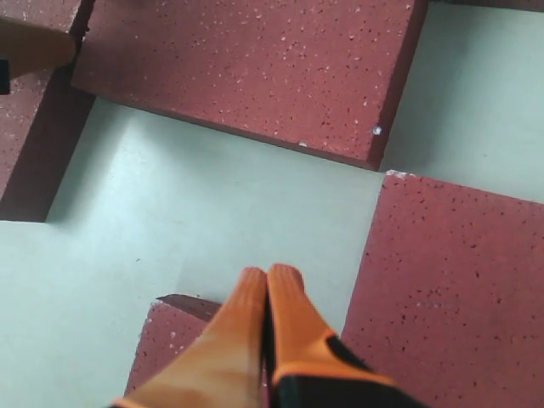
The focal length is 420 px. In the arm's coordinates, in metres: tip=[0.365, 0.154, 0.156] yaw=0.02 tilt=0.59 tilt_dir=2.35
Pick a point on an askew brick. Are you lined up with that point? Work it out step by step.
Askew brick: pixel (446, 314)
Going straight down, the gripper lands at: (357, 258)
Error right in the image ~ 0.045 m
Error up in the image ~ -0.025 m
Image right, in the arm's axes = (cos(yaw), sin(yaw)) = (cos(0.02), sin(0.02)) = (1.000, 0.020)
Image up, in the arm's axes = (-sin(yaw), cos(yaw)) = (-0.020, 1.000)
Move = error right * image right + error up * image up = 0.045 * (1.000, 0.020) + (-0.025) * (-0.020, 1.000) = (0.045, -0.024) m
Target = tip + move = (0.365, 0.154) + (0.045, -0.024) = (0.410, 0.130) m
Distance to move = sqrt(0.045**2 + (-0.024)**2) = 0.051 m
Lined up (within 0.02 m)? 0.051 >= 0.02, so no
